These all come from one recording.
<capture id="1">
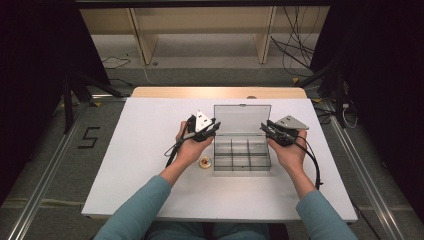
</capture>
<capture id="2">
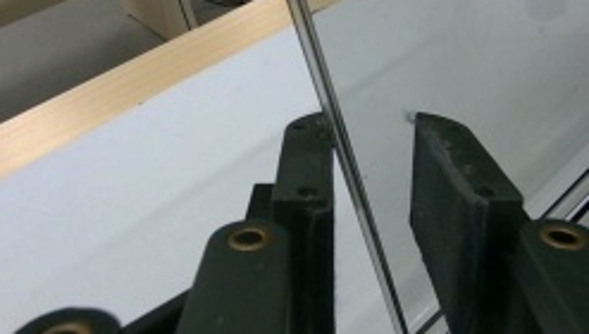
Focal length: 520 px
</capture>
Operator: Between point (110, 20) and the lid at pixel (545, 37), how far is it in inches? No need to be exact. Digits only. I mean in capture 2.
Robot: 85
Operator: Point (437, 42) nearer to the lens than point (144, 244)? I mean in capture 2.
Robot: yes
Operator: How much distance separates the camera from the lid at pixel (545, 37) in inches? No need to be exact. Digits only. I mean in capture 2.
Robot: 5
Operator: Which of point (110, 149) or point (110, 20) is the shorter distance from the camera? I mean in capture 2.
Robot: point (110, 149)
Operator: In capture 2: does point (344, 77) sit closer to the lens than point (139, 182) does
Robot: yes
